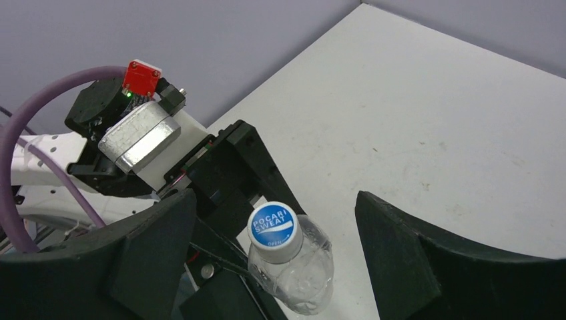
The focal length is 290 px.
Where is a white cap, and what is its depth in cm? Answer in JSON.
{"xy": [273, 228], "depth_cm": 16.2}
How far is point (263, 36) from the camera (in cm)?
77.6
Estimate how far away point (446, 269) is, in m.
0.07
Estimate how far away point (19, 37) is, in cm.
50.1
